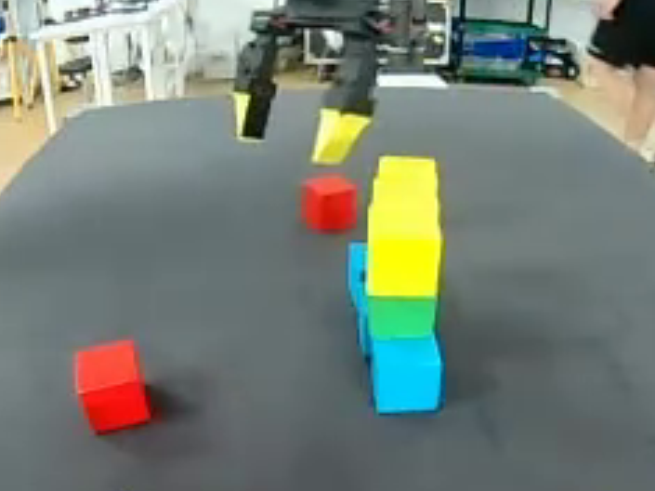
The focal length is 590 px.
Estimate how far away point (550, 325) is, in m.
0.345
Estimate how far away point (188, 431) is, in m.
0.265
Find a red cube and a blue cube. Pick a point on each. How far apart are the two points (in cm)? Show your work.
Red cube: at (110, 386), depth ≈ 24.6 cm
Blue cube: at (408, 364), depth ≈ 27.0 cm
Offset across the image ≈ 13.6 cm
Depth offset = 27.0 - 24.6 = 2.4 cm
Distance = sqrt(offset across the image^2 + depth offset^2) = sqrt(13.6^2 + 2.4^2) = 13.8 cm
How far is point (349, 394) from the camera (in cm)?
29.1
